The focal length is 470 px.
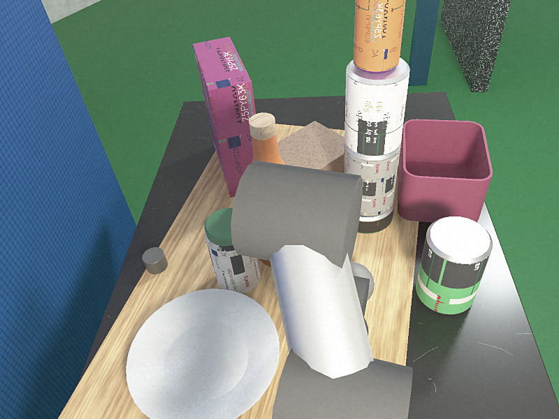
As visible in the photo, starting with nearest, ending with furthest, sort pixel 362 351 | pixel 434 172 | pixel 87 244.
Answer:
pixel 362 351, pixel 434 172, pixel 87 244

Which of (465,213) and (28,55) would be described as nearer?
(465,213)

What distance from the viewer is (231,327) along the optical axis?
0.607 metres

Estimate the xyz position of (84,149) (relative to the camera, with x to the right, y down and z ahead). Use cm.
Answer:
(-43.6, -13.5, 105.5)

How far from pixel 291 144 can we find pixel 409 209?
232 mm

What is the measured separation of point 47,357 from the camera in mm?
904

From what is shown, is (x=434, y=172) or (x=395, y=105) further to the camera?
(x=434, y=172)

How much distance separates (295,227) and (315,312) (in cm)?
4.9

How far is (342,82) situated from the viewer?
253.6 centimetres

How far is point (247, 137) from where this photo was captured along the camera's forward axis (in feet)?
2.359

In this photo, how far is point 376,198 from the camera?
2.156 feet

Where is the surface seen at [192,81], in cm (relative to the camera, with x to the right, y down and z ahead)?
(-49.4, -72.7, 267.2)

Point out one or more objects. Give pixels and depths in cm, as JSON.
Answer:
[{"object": "bin", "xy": [442, 159], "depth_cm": 80.1}, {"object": "plate", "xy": [202, 357], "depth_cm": 58.0}, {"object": "jar", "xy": [225, 255], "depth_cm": 58.4}, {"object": "can", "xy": [453, 264], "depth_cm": 53.0}]

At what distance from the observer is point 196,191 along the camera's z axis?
80.9 centimetres

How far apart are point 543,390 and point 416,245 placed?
0.239 m

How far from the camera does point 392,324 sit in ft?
1.958

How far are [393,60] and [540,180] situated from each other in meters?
1.623

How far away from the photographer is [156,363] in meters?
0.575
